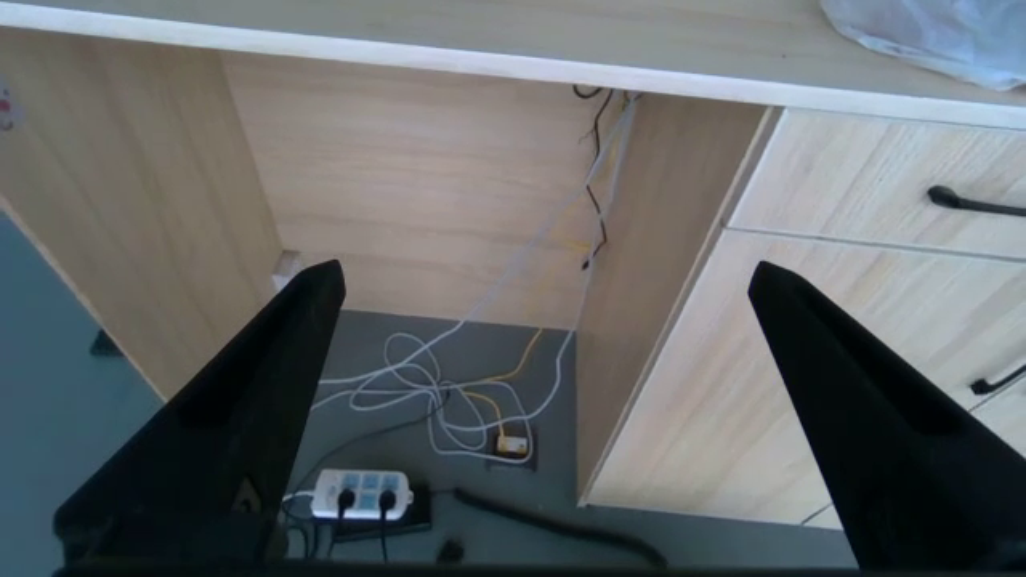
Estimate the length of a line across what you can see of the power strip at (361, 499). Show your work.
Actual size ≈ 8.7 cm
Edge pixels: (361, 517), (363, 471)
Apparent size = √((363 − 361)² + (517 − 471)²) = 46 px
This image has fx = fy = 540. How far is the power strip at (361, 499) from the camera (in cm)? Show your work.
Distance = focal length × actual size ÷ apparent size = 540 × 8.7 ÷ 46 = 102.1 cm
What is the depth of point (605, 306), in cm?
103.1
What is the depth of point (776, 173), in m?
0.472
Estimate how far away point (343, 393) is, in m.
1.249
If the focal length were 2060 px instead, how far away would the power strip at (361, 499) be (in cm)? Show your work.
Distance = focal length × actual size ÷ apparent size = 2060 × 8.7 ÷ 46 = 389.6 cm
